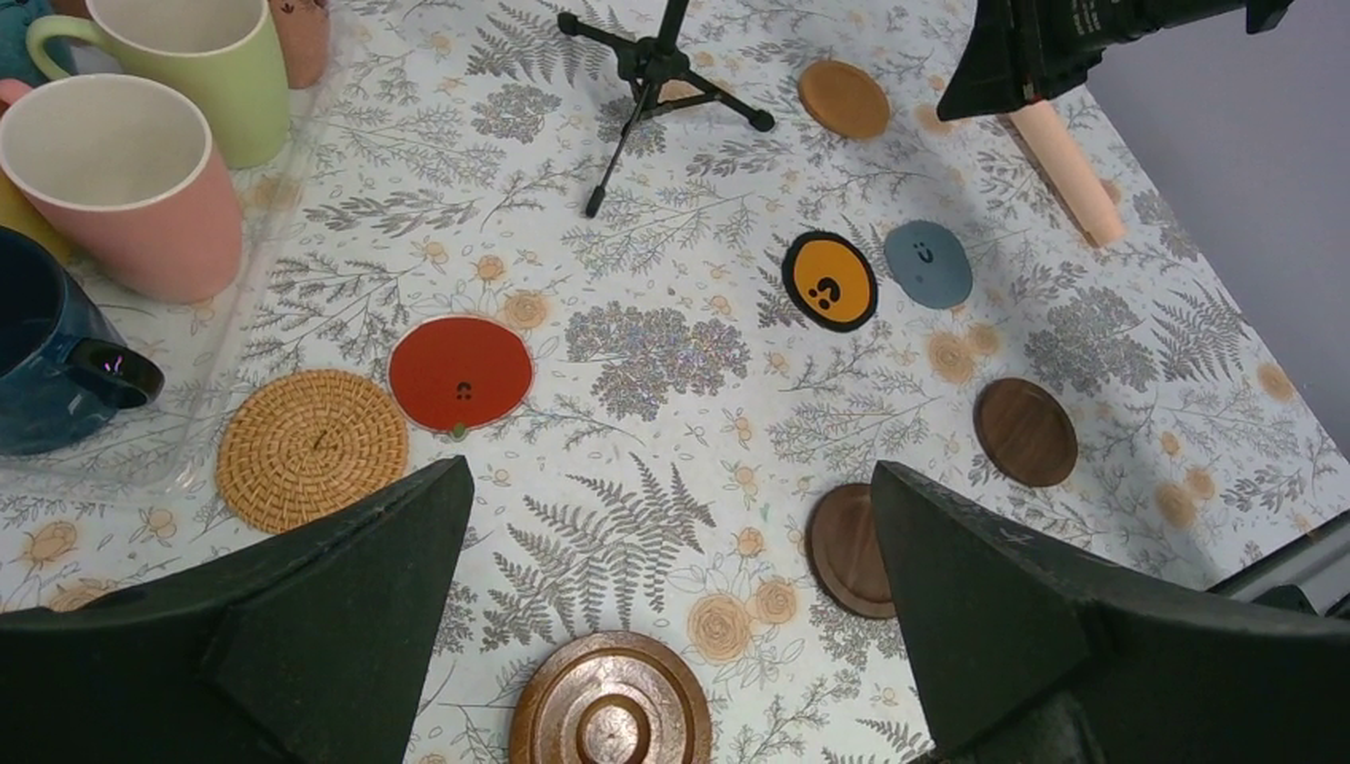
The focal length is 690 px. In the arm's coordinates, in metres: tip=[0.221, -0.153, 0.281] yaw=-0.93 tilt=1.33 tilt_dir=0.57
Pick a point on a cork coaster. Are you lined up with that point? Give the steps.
Cork coaster: at (316, 433)
Where the gripper would land if it went straight down: (540, 623)
Gap right in the image ≈ -0.137 m
Gap up in the image ≈ 0.097 m
Image right, in the arm's axes = (cos(yaw), sin(yaw)) = (cos(-0.93), sin(-0.93)) = (0.598, -0.802)
Image up, in the arm's axes = (-sin(yaw), cos(yaw)) = (0.802, 0.598)
Move = gap right * image right + gap up * image up = -0.137 * (0.598, -0.802) + 0.097 * (0.802, 0.598) = (-0.004, 0.168) m
Goal = tip + move = (0.221, -0.153) + (-0.004, 0.168) = (0.217, 0.015) m
Length of the move = sqrt((-0.004)^2 + 0.168^2) = 0.168 m
Lined up (within 0.02 m)? 0.168 >= 0.02, so no
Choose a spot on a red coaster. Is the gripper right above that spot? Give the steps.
Red coaster: at (462, 366)
Where the gripper would land if it went straight down: (540, 623)
Gap right in the image ≈ -0.063 m
Gap up in the image ≈ 0.152 m
Image right, in the arm's axes = (cos(yaw), sin(yaw)) = (cos(-0.93), sin(-0.93)) = (0.598, -0.802)
Image up, in the arm's axes = (-sin(yaw), cos(yaw)) = (0.802, 0.598)
Move = gap right * image right + gap up * image up = -0.063 * (0.598, -0.802) + 0.152 * (0.802, 0.598) = (0.084, 0.141) m
Goal = tip + move = (0.221, -0.153) + (0.084, 0.141) = (0.305, -0.012) m
Length of the move = sqrt(0.084^2 + 0.141^2) = 0.164 m
Lined up (within 0.02 m)? 0.164 >= 0.02, so no
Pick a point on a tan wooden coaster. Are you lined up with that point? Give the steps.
Tan wooden coaster: at (612, 707)
Where the gripper would land if it went straight down: (540, 623)
Gap right in the image ≈ 0.041 m
Gap up in the image ≈ -0.043 m
Image right, in the arm's axes = (cos(yaw), sin(yaw)) = (cos(-0.93), sin(-0.93)) = (0.598, -0.802)
Image up, in the arm's axes = (-sin(yaw), cos(yaw)) = (0.802, 0.598)
Move = gap right * image right + gap up * image up = 0.041 * (0.598, -0.802) + (-0.043) * (0.802, 0.598) = (-0.010, -0.059) m
Goal = tip + move = (0.221, -0.153) + (-0.010, -0.059) = (0.211, -0.212) m
Length of the move = sqrt((-0.010)^2 + (-0.059)^2) = 0.060 m
Lined up (within 0.02 m)? 0.060 >= 0.02, so no
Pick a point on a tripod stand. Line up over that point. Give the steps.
Tripod stand: at (653, 62)
Where the gripper would land if it went straight down: (540, 623)
Gap right in the image ≈ 0.039 m
Gap up in the image ≈ 0.378 m
Image right, in the arm's axes = (cos(yaw), sin(yaw)) = (cos(-0.93), sin(-0.93)) = (0.598, -0.802)
Image up, in the arm's axes = (-sin(yaw), cos(yaw)) = (0.802, 0.598)
Move = gap right * image right + gap up * image up = 0.039 * (0.598, -0.802) + 0.378 * (0.802, 0.598) = (0.326, 0.195) m
Goal = tip + move = (0.221, -0.153) + (0.326, 0.195) = (0.547, 0.042) m
Length of the move = sqrt(0.326^2 + 0.195^2) = 0.380 m
Lined up before the move (within 0.02 m)? 0.380 >= 0.02, so no
